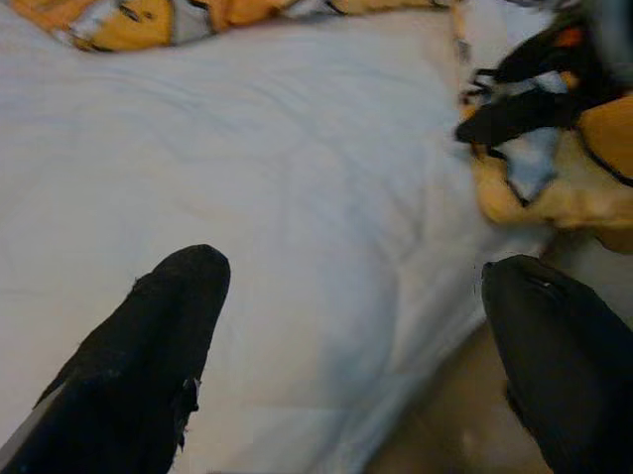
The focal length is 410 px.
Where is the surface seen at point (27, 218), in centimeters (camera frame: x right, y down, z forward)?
(-24.5, -1.6, 34.5)

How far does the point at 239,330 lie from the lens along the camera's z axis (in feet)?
0.902

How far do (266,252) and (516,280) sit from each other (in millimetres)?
228

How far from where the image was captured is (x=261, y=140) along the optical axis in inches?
13.91

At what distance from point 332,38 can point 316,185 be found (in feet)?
0.593

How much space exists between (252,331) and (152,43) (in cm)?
34.9

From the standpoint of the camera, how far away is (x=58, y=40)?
46.8 cm

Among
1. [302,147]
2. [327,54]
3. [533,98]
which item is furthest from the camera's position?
[327,54]

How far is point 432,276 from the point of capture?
1.023ft

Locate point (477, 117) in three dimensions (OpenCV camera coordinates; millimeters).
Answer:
(116, -86, 291)

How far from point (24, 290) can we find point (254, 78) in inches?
10.49

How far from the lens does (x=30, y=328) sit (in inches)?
11.52

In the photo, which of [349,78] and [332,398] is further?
[349,78]

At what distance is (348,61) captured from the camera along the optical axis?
0.386 m

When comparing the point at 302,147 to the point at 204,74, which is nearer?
the point at 302,147

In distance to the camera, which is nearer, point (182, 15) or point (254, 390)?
point (254, 390)

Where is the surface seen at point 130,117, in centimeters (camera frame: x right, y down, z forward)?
(-17.9, -11.5, 39.2)

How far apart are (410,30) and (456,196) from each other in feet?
0.604

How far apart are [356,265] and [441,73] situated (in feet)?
0.642

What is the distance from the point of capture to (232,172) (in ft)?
1.115

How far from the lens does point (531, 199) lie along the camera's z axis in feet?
1.044

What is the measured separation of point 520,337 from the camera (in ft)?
0.272

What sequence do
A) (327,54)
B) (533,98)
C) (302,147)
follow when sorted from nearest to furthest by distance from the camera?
(533,98)
(302,147)
(327,54)
